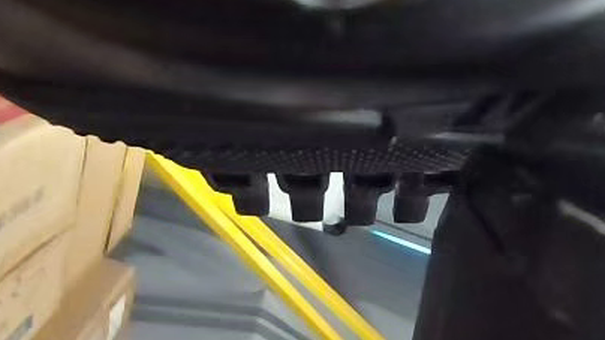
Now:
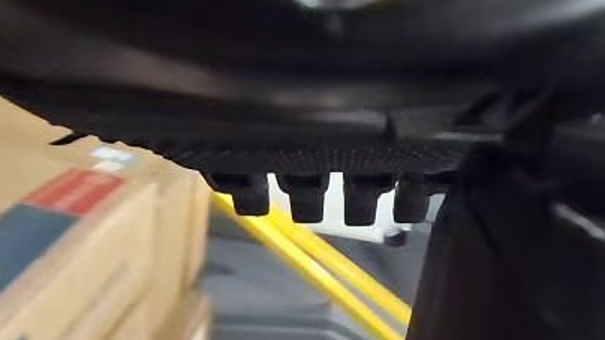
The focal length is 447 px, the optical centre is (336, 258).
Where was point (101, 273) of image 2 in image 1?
[13, 192]
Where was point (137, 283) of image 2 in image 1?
[54, 222]
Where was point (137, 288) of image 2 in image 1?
[53, 227]
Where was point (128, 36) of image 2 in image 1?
on the gripper
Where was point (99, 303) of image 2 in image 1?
[8, 226]
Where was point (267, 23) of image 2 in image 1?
on the gripper
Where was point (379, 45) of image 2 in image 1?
on the gripper
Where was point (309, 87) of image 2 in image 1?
on the gripper
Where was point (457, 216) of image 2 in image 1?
on the gripper
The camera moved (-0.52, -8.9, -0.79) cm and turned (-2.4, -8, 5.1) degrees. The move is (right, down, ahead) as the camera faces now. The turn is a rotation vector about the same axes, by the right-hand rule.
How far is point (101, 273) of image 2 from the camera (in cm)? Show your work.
Match in image 1: (13, 192)
Lens distortion: small
Corrected for the turn = (13, 192) rotated by (2.4, 8, -5.1) degrees = (93, 203)
Disparity in y = 203 − 273 = -70 px
Pixels from centre = 203 − 258 = -55 px
Depth = (focal length × move down − pixels from centre × move ahead) ÷ disparity = (447 × (-8.9) − (-55) × (-0.79)) ÷ (-70) = (-3978.3 − 43.45) ÷ (-70) = -4021.75 ÷ (-70) = 57.5 cm
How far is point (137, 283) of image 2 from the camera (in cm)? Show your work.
Match in image 1: (54, 222)
Lens distortion: small
Corrected for the turn = (54, 222) rotated by (2.4, 8, -5.1) degrees = (131, 227)
Disparity in y = 227 − 283 = -56 px
Pixels from centre = 227 − 258 = -31 px
Depth = (focal length × move down − pixels from centre × move ahead) ÷ disparity = (447 × (-8.9) − (-31) × (-0.79)) ÷ (-56) = (-3978.3 − 24.49) ÷ (-56) = -4002.79 ÷ (-56) = 71.5 cm
